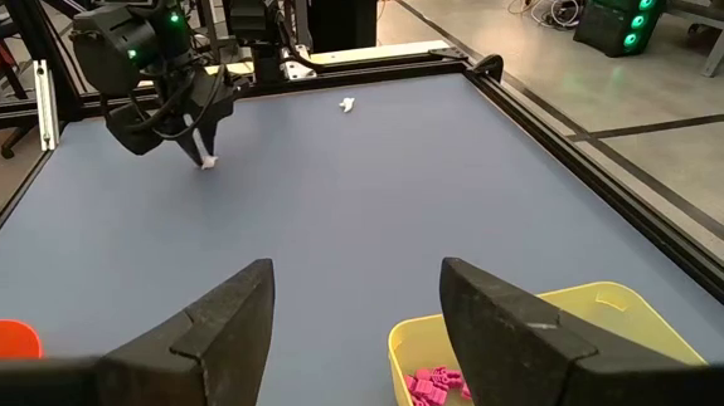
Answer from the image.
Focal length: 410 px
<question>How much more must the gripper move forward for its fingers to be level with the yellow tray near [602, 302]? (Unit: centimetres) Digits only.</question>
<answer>16.9</answer>
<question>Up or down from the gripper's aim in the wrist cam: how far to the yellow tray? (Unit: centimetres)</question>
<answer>11.7 down</answer>
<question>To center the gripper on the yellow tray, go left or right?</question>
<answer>right</answer>
